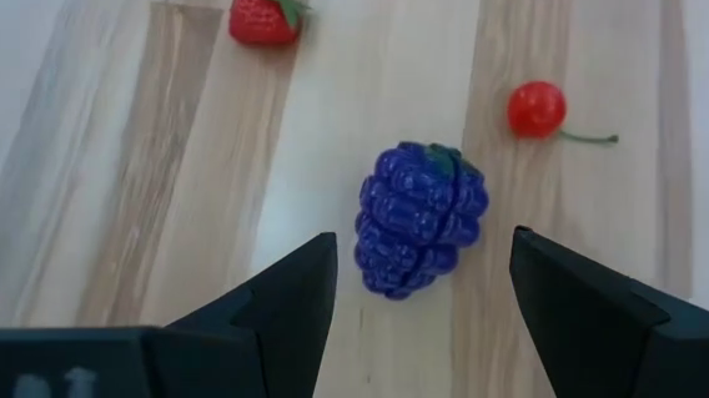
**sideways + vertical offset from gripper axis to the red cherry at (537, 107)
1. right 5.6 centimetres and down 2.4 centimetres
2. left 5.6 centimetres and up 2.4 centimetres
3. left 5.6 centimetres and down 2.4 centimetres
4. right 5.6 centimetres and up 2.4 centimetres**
4

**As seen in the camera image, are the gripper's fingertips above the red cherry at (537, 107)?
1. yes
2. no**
2

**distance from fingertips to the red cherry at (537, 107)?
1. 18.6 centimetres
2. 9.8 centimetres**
2

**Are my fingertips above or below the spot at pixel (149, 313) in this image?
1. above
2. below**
1

